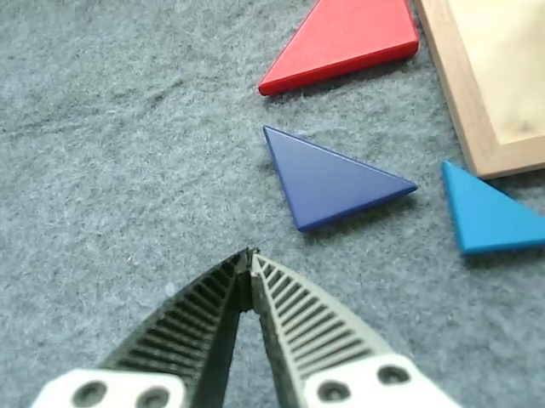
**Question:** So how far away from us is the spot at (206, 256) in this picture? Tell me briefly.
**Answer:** Roughly 0.162m.

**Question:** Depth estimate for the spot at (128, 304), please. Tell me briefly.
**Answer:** Looks like 0.167m.

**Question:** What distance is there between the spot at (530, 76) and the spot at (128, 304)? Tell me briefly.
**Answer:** Around 0.184m, point to point.

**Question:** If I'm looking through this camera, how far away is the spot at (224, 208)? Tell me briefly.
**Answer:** Somewhere near 0.166m.

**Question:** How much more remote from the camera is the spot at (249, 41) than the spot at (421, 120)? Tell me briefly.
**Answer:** That's about 0.031m.

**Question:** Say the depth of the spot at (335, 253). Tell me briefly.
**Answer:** Looks like 0.149m.

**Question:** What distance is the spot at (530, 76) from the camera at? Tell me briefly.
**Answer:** The camera is 0.144m from the spot at (530, 76).

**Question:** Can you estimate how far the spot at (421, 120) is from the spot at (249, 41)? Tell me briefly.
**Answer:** It's about 0.088m.

